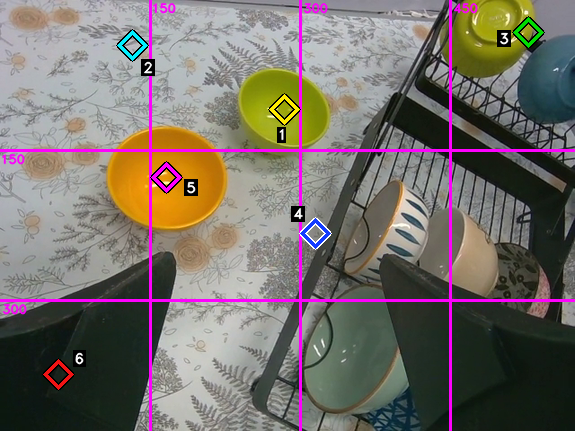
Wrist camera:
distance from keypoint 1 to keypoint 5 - 17.4 cm
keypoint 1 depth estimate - 44.8 cm
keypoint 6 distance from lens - 7.3 cm
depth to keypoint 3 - 43.1 cm
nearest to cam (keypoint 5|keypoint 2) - keypoint 5
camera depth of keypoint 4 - 42.5 cm
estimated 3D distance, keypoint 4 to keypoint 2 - 33.8 cm
